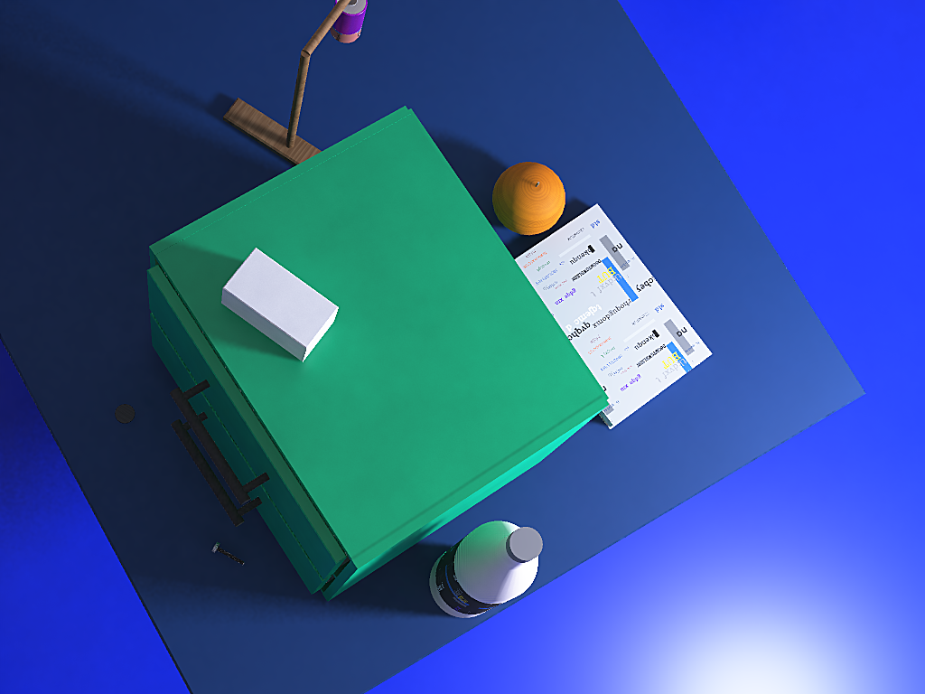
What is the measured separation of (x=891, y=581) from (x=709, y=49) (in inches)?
37.36

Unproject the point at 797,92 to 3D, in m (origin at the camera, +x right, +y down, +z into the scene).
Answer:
(0.583, -0.443, 2.552)

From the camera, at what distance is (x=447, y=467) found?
1.32m

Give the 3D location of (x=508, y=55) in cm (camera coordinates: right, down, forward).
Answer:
(5.5, -35.1, 176.4)

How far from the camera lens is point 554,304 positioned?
1671 millimetres

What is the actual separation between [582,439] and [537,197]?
0.908 feet

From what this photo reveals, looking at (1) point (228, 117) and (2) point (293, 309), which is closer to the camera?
(2) point (293, 309)

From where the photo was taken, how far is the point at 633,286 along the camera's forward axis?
169.4 centimetres

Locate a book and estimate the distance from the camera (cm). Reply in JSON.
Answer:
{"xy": [612, 312], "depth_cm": 168.1}

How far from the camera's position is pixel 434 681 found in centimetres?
216.9

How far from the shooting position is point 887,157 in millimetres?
2550

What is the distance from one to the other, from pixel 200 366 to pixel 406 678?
938mm

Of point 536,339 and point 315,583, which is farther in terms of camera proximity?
point 315,583

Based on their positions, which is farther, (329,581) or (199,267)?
(329,581)

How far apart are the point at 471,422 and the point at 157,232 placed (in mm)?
490

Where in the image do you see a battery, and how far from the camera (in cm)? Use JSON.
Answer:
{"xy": [350, 22], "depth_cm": 150.9}

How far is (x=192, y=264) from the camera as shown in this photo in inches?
52.45

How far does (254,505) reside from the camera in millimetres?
1489

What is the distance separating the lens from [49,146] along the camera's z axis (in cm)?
162.9
